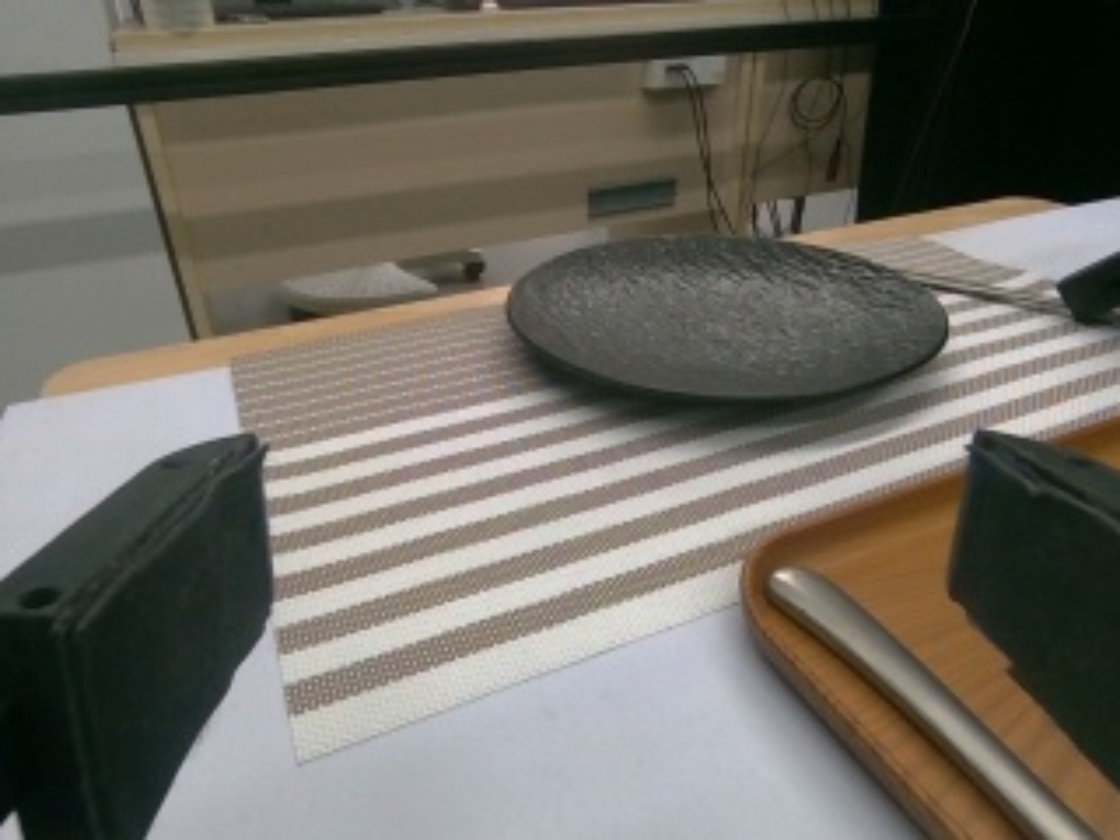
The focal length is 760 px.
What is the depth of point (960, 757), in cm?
16.9
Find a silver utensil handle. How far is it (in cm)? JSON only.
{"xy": [806, 596], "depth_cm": 21.1}
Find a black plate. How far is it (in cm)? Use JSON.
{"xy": [733, 320], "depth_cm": 38.4}
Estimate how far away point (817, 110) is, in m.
1.642
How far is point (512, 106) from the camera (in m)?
1.396
